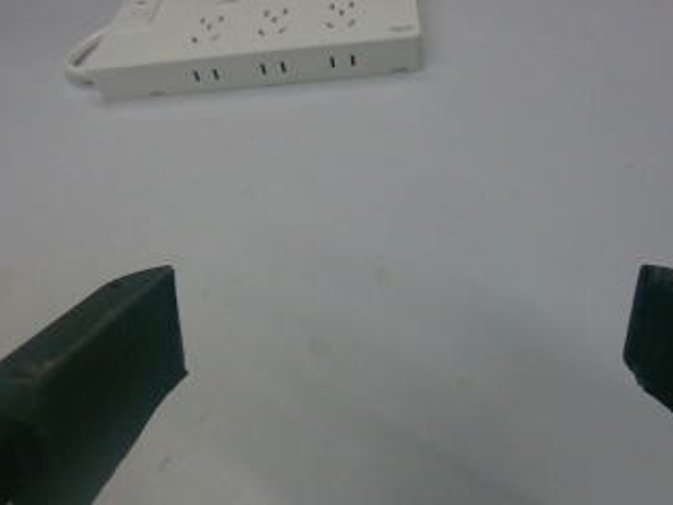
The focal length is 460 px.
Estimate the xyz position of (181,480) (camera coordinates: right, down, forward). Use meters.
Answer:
(-0.054, 0.081, 0.164)

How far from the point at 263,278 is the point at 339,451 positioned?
8.4 cm

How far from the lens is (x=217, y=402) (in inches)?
7.05

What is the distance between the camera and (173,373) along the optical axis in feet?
0.29

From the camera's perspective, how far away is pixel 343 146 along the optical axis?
25.5cm

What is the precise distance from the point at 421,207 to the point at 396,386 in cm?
9.0

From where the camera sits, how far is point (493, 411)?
0.16 metres

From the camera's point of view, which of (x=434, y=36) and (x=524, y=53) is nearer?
(x=524, y=53)

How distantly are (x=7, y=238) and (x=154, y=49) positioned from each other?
144 mm

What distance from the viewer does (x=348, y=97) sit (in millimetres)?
281

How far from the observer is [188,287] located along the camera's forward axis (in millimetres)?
214

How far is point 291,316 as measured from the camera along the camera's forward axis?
197 mm

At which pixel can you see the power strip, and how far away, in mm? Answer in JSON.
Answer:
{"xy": [261, 47], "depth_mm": 281}

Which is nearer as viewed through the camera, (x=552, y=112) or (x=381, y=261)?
(x=381, y=261)

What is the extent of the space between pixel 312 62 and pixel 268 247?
132 millimetres

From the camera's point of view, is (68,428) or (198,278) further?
(198,278)

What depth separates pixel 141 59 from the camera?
0.960 ft

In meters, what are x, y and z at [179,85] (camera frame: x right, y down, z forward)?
(-0.101, -0.108, 0.300)
